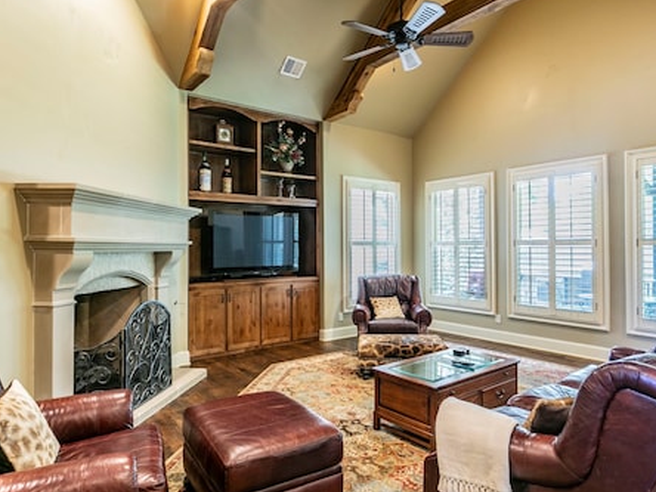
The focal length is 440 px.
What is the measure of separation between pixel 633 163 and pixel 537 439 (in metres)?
4.30

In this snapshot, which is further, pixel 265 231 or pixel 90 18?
pixel 265 231

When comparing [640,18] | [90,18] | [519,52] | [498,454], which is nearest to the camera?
[498,454]

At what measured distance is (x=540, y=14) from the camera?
547 cm

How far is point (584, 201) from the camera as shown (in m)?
5.10

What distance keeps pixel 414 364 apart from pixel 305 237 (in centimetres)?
337

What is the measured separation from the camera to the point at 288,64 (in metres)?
5.32

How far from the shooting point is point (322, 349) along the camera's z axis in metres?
5.54

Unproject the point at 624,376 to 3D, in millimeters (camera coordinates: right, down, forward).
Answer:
(952, 418, 1389)

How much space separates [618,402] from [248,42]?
4.80 meters

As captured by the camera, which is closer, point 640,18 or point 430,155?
point 640,18

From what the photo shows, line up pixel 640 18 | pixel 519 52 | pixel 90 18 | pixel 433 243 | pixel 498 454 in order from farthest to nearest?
pixel 433 243, pixel 519 52, pixel 640 18, pixel 90 18, pixel 498 454

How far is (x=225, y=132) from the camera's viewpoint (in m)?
5.57

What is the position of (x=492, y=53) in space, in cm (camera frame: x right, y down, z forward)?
(227, -264, 602)

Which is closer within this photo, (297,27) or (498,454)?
(498,454)

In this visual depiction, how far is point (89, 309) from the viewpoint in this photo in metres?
3.86

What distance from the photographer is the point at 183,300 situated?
495 centimetres

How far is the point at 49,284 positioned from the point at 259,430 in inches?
62.9

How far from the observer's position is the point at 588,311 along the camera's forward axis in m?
5.04

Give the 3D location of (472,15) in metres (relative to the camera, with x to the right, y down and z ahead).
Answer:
(1.40, -2.24, 4.26)

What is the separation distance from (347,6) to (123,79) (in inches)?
107

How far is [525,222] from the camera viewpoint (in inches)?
224

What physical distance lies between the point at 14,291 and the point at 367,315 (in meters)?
3.36
